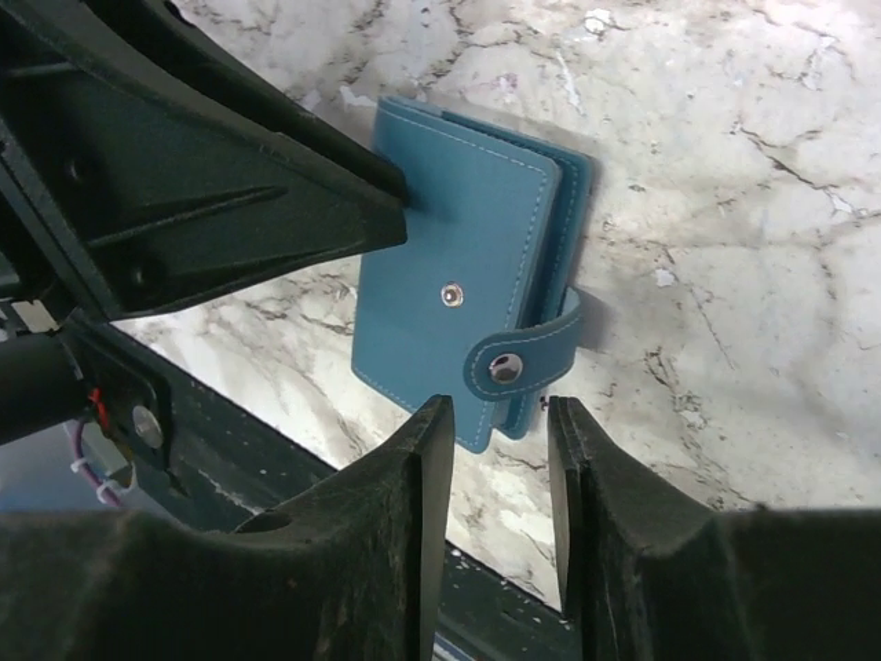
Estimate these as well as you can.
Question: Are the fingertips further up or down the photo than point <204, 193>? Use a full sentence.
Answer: The fingertips are further down in the photo.

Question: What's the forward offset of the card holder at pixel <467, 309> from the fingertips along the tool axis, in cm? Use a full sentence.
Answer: The forward offset of the card holder at pixel <467, 309> from the gripper's fingertips along the gripper's axis is 5.1 cm.

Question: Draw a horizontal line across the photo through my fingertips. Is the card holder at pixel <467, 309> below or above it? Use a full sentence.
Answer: The card holder at pixel <467, 309> appears above the fingertips in the photo.

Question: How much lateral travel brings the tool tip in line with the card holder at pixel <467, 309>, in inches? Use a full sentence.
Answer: The left/right displacement of the card holder at pixel <467, 309> relative to the tool tip is 0.5 in left.

